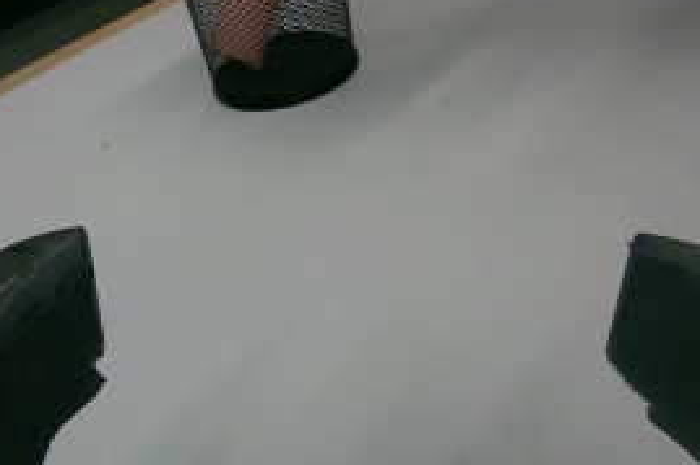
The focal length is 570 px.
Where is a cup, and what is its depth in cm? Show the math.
Position in the image: (274, 32)
Edges: (197, 43), (349, 16)
Span in the image = √((349 - 197)² + (43 - 16)²) = 154 px
Actual span ≈ 8.3 cm
Depth = focal length · actual span / span in the image = 570 · 8.3 / 154 = 30.7 cm
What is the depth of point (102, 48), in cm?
42.1
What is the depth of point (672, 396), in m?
0.081
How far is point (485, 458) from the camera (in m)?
0.142
